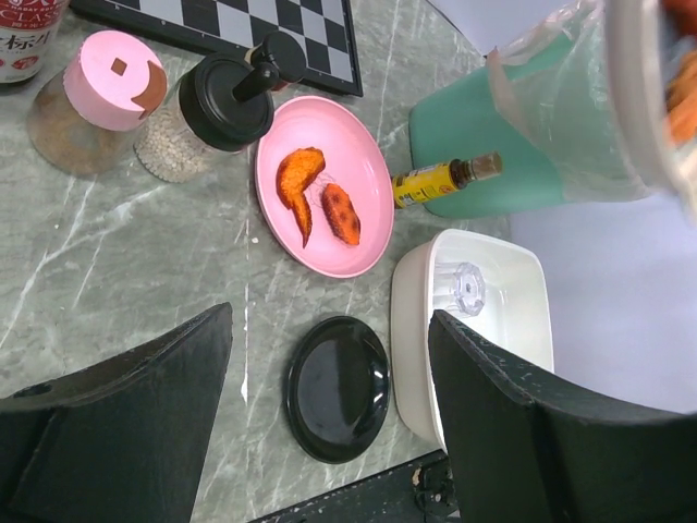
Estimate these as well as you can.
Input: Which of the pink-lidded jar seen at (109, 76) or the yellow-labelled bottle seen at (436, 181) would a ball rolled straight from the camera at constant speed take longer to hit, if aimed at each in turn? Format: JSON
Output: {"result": "the yellow-labelled bottle"}
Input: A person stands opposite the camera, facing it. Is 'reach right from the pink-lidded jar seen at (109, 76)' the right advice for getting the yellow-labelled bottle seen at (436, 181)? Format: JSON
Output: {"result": "no"}
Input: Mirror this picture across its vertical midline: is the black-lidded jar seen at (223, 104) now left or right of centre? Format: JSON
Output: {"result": "right"}
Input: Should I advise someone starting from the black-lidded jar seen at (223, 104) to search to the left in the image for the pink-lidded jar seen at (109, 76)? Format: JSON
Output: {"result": "yes"}
